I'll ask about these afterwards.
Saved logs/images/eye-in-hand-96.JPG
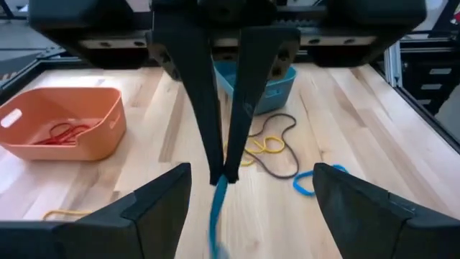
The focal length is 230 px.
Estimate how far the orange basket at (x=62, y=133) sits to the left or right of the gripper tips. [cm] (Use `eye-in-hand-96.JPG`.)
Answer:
Left: 26.8cm.
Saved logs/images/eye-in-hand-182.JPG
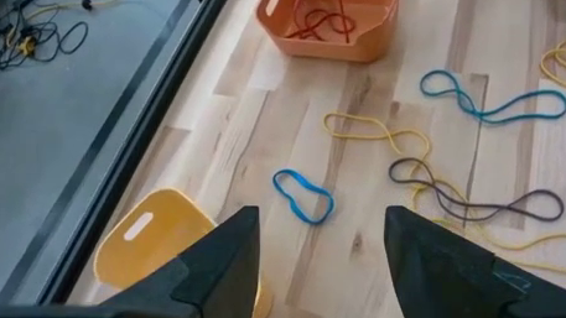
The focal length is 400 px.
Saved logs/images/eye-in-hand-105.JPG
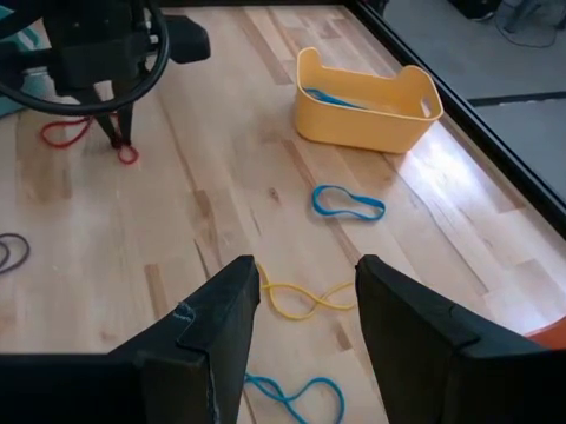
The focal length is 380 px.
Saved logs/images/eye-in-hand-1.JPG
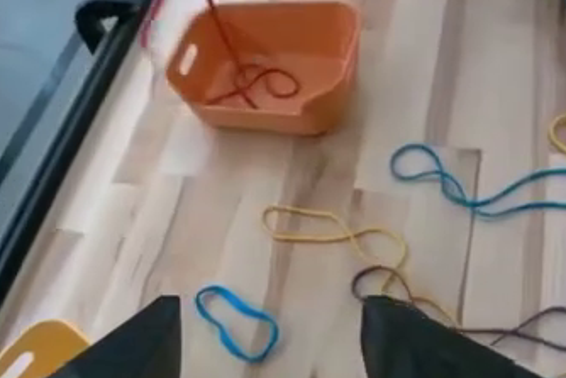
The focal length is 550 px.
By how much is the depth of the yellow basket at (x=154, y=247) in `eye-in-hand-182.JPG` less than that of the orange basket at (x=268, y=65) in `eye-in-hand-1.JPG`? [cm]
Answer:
10.8cm.
